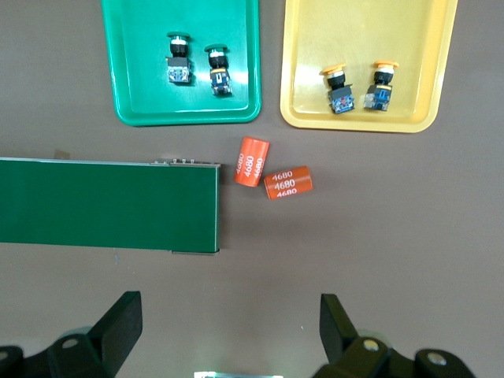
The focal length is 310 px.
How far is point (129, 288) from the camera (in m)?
0.632
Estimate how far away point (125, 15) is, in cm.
51.1
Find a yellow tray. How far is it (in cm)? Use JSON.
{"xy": [327, 33], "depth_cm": 50.8}
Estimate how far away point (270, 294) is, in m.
0.626
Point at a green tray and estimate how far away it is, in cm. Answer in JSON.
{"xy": [147, 100], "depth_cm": 54.3}
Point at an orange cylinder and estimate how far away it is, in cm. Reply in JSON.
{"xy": [287, 183], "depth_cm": 53.4}
